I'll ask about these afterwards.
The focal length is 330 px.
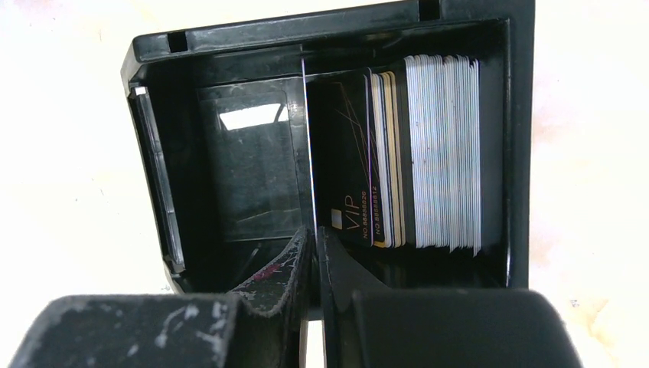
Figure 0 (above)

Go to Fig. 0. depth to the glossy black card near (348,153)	16.9 cm
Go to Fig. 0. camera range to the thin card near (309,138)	18.0 cm
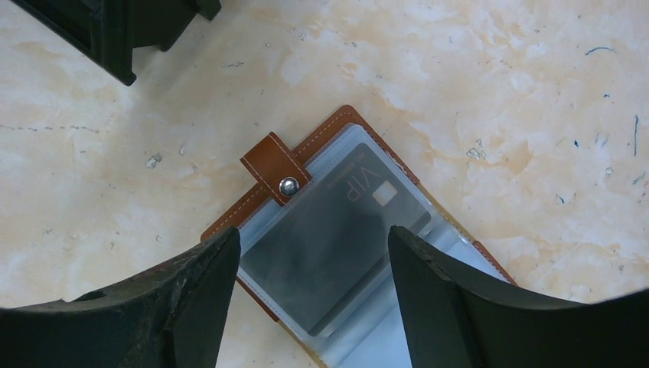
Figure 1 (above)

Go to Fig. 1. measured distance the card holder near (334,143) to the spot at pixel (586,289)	16.7 cm
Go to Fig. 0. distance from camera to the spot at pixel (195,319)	3.2 cm
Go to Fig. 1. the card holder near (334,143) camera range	16.8 cm
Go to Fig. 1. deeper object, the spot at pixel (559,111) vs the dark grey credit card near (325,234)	The spot at pixel (559,111)
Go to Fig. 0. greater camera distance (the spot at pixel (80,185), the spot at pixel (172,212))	The spot at pixel (80,185)
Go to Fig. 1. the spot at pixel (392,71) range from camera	18.2 cm
